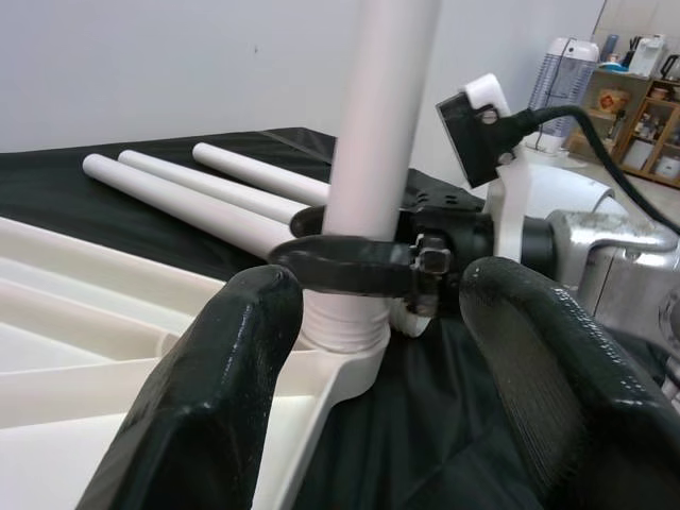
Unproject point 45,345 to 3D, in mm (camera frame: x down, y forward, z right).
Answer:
(50, 233, -160)

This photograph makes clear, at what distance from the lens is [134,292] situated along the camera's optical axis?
283 mm

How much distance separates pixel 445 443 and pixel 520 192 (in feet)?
0.496

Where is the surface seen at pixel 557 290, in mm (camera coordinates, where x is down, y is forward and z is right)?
(7, 76, 37)

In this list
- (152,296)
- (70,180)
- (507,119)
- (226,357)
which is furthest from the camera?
(70,180)

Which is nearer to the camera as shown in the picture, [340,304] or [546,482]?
[546,482]

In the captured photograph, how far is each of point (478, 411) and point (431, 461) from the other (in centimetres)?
5.5

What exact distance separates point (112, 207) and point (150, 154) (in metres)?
0.231

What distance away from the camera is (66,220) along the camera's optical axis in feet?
1.249

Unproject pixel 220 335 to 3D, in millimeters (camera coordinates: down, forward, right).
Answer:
(13, 67, -19)

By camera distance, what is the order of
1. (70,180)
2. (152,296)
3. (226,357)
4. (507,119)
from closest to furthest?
(226,357), (507,119), (152,296), (70,180)

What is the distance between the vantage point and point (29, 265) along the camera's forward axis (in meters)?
0.294

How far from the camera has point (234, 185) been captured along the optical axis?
45.6cm

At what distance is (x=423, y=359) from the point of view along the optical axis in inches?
12.31

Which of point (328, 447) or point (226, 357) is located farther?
point (328, 447)

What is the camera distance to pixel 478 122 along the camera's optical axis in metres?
0.198

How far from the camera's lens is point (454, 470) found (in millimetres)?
241

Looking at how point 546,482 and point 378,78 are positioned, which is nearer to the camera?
point 546,482

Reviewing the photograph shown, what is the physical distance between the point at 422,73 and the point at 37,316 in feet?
0.782

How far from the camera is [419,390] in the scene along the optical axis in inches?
11.35

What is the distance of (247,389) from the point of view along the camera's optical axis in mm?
65

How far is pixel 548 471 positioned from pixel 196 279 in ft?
0.788
